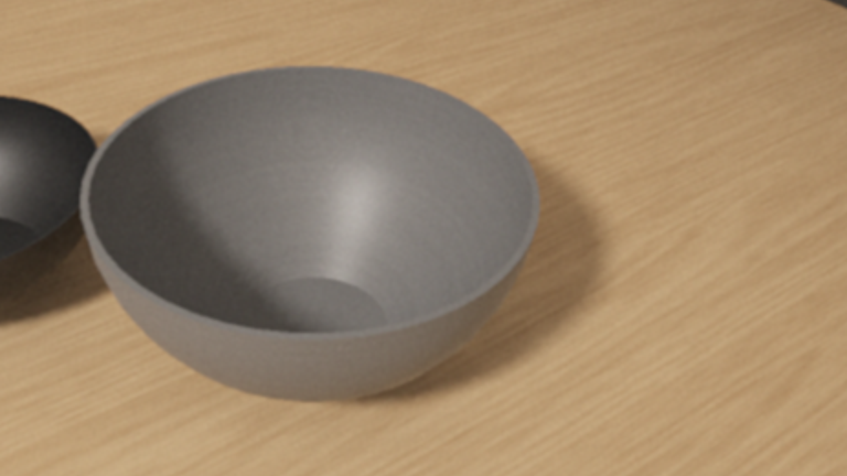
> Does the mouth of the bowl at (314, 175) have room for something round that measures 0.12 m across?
Yes
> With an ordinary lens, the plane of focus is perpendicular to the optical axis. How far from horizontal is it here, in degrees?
About 51 deg
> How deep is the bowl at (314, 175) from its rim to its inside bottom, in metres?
About 0.09 m
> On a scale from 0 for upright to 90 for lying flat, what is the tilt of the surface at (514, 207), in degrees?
About 12 deg
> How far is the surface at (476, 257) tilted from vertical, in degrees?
About 33 deg
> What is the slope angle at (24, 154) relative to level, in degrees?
About 55 deg
